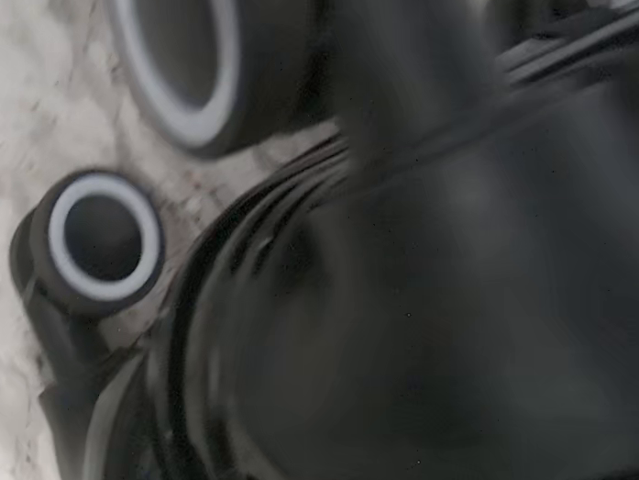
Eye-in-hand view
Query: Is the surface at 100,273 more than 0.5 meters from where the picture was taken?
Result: No.
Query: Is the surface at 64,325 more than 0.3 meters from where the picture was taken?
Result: No.
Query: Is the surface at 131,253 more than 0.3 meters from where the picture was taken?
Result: No.
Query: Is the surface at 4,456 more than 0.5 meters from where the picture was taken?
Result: No.
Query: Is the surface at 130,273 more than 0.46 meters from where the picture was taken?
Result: No.
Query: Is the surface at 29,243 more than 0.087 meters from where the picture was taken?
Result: Yes.
